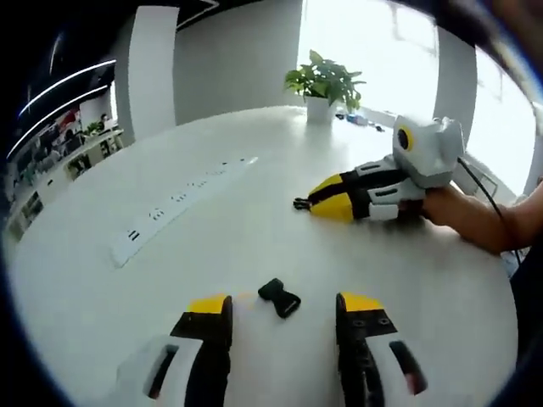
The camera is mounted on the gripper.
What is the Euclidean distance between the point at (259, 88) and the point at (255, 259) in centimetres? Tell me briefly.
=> It comes to 252cm.
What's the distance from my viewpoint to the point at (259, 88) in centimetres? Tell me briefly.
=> About 199cm from the camera.
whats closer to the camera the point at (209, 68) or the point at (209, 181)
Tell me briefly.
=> It's the point at (209, 181).
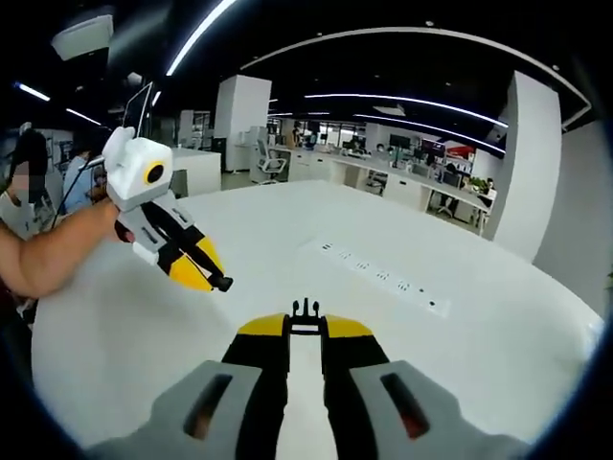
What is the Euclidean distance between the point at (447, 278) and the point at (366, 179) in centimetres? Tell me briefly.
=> It comes to 296cm.
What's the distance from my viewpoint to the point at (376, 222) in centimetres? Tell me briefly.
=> About 58cm from the camera.
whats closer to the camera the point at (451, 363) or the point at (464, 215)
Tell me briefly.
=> It's the point at (451, 363).
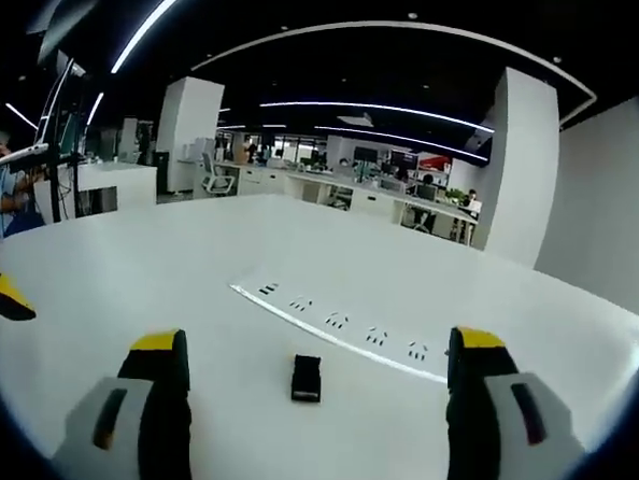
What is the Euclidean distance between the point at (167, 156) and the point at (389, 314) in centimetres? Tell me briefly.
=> It comes to 489cm.
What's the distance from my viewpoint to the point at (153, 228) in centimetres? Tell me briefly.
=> About 36cm from the camera.
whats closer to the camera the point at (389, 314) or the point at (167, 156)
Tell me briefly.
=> It's the point at (389, 314).
